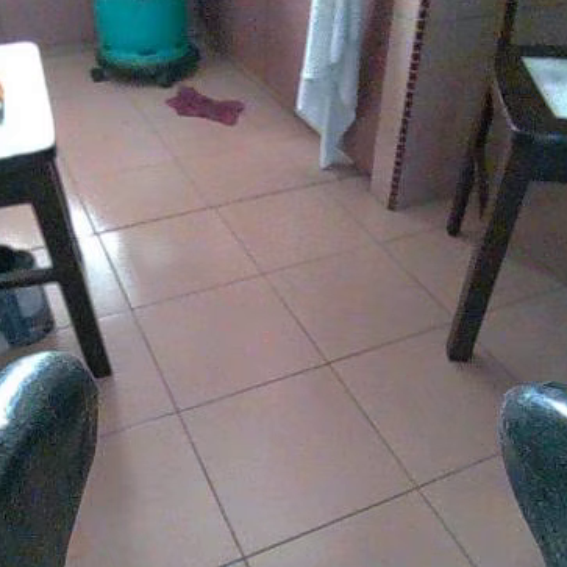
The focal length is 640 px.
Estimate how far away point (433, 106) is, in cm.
128.0
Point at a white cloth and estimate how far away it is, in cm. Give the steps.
Pixel: (330, 74)
Edge pixels: (301, 71), (357, 76)
Apparent span = √((357 − 301)² + (76 − 71)²) = 56 px
Real span ≈ 12.1 cm
Distance from the camera = focal length × real span / apparent span = 640 × 12.1 / 56 = 138.3 cm
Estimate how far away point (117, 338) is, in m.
1.124
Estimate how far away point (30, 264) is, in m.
1.084
